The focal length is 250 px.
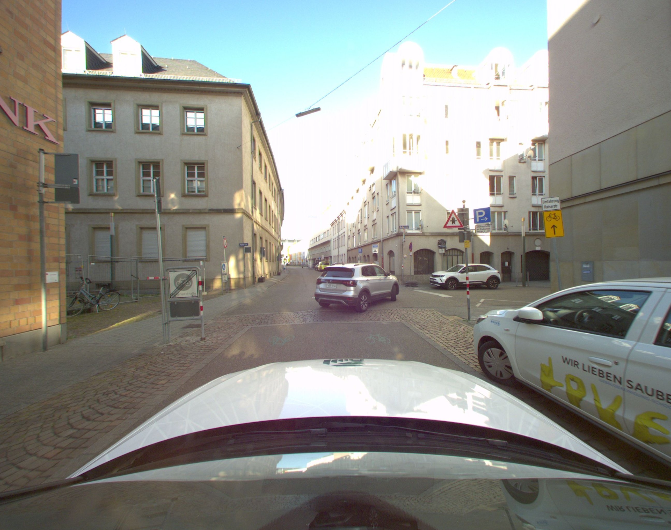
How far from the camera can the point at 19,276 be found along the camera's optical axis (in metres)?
4.49

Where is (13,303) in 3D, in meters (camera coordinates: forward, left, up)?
(4.40, 5.72, -0.69)

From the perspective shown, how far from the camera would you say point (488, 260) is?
18957 millimetres

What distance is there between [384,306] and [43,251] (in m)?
8.53

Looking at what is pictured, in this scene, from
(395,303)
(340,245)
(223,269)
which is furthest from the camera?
(340,245)

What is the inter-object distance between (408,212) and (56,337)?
1910 centimetres

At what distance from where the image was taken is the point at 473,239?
18351 mm

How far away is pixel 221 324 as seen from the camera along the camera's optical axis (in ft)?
23.0

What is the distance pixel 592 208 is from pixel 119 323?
1205 centimetres

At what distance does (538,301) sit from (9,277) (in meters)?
8.12

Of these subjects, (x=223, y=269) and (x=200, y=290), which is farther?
(x=223, y=269)

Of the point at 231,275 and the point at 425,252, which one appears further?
the point at 425,252

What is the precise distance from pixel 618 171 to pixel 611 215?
828 mm

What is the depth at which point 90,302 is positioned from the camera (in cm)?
841

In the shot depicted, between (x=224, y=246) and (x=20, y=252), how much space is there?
10004 mm

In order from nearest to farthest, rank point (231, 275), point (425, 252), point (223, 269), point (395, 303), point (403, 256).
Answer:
point (395, 303) → point (223, 269) → point (231, 275) → point (403, 256) → point (425, 252)

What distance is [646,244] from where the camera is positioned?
4478 millimetres

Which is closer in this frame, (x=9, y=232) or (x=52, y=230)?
(x=9, y=232)

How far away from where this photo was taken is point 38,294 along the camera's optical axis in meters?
4.79

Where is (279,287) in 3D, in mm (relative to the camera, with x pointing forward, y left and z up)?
(17220, 4134, -1636)

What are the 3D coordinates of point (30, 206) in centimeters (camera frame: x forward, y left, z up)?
(465, 574, 104)

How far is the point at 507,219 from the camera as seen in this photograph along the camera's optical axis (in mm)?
18067

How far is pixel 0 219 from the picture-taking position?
167 inches
